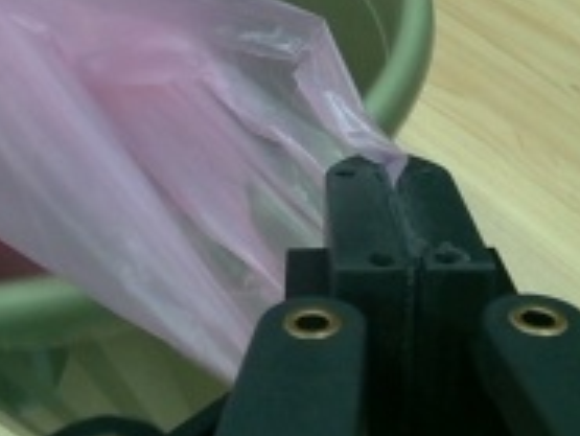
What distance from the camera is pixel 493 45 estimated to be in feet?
1.537

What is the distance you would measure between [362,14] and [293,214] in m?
0.135

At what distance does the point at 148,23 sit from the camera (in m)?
0.145

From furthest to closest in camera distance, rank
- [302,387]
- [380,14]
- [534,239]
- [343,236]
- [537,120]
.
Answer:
1. [537,120]
2. [534,239]
3. [380,14]
4. [343,236]
5. [302,387]

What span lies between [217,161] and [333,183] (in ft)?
0.130

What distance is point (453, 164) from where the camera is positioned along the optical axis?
405mm

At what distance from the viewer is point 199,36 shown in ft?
0.470

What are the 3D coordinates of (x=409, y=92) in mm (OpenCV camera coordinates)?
(30, -31, 167)

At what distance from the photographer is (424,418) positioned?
3.26 inches

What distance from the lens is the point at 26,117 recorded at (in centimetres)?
12.4

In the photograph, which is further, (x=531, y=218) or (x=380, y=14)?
(x=531, y=218)

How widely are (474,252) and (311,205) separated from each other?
0.045 m

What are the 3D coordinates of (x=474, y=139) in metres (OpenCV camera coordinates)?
(0.116, -0.049, 0.417)

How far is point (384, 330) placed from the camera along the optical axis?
81 millimetres

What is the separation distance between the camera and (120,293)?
4.50 inches

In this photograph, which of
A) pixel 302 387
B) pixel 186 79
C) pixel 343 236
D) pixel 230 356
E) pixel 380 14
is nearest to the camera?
pixel 302 387

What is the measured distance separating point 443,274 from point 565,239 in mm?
319

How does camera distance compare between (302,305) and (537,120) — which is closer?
(302,305)

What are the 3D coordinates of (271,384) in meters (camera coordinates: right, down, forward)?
(-0.002, 0.015, 0.063)

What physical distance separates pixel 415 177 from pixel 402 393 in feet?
0.119

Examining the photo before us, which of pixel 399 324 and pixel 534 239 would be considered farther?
pixel 534 239

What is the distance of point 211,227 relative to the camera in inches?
5.12

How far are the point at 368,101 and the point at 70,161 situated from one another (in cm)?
7.4
